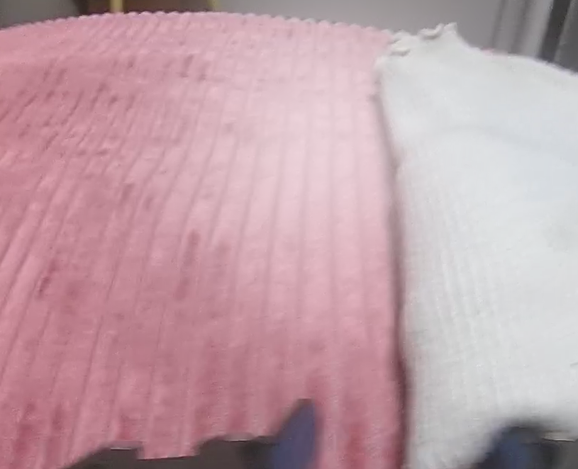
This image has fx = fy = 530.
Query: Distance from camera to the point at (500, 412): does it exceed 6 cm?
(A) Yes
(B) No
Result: A
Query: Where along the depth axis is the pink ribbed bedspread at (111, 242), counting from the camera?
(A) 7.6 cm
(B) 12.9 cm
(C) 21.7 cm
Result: C
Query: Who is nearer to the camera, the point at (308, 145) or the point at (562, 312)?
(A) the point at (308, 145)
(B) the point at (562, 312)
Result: B
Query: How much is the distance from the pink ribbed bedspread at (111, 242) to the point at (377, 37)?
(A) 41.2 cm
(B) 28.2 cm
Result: B
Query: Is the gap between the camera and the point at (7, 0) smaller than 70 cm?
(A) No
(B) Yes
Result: A
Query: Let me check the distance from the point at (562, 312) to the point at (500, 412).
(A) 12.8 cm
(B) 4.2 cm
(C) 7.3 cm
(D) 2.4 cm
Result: B
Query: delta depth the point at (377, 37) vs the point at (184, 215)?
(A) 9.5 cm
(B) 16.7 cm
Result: B
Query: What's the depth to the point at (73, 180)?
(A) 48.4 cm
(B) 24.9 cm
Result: B
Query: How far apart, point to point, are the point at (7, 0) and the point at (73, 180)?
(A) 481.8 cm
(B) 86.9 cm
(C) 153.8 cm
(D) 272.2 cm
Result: C
